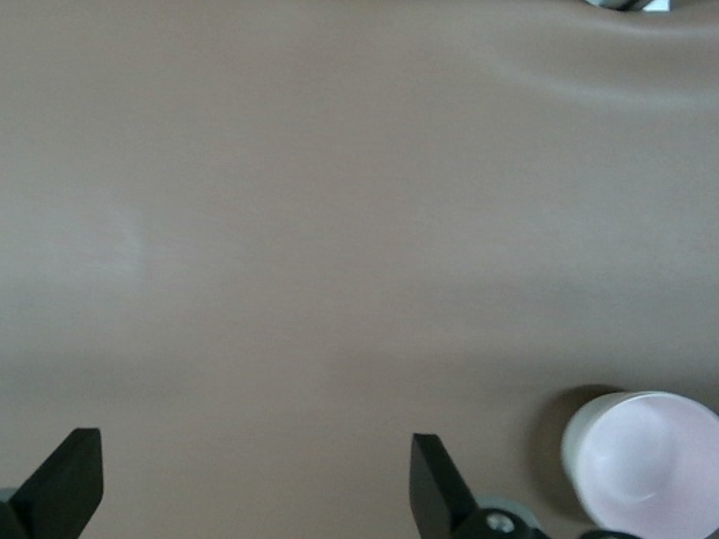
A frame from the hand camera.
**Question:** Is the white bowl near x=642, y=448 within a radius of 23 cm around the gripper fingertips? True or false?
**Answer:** false

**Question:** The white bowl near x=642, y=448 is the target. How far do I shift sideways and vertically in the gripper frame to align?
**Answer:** 30.0 cm to the right; 11.2 cm down

